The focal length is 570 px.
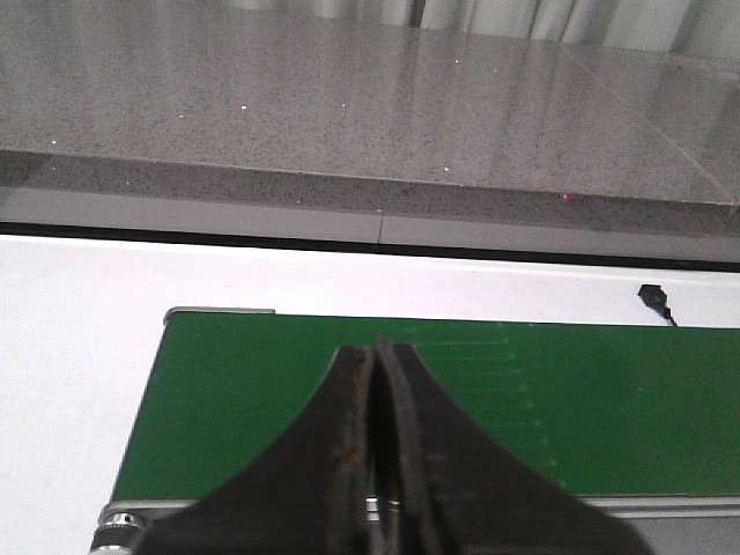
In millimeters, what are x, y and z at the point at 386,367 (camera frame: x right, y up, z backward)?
(3, -22, -107)

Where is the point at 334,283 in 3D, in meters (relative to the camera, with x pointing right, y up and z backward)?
(-0.037, -0.033, -0.579)

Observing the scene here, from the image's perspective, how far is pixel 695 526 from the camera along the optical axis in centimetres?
34.6

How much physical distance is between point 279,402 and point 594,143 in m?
0.526

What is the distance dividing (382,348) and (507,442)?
27.5cm

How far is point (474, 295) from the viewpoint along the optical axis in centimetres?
58.7

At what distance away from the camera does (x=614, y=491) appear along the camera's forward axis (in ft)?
1.104

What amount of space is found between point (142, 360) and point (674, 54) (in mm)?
1133

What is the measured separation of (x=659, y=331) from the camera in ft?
1.507

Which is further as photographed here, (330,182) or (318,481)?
(330,182)

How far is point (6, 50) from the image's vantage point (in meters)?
0.756

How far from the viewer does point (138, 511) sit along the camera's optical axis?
29.8 centimetres

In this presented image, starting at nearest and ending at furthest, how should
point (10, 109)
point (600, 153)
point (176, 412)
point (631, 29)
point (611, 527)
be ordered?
point (611, 527) < point (176, 412) < point (10, 109) < point (600, 153) < point (631, 29)

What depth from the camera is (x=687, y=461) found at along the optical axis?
0.358 meters

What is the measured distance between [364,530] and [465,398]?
0.327 meters

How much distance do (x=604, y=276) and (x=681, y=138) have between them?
25.2 cm

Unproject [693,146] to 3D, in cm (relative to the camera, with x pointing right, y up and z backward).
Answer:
(41.0, 13.4, -72.7)

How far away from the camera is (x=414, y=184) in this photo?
57.6 centimetres

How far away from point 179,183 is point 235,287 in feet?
0.388

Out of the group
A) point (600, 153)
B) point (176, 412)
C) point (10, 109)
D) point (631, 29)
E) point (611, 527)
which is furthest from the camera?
point (631, 29)

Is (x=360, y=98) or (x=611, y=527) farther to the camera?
(x=360, y=98)

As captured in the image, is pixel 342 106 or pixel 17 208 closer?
pixel 17 208

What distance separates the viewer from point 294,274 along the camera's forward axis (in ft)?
1.917
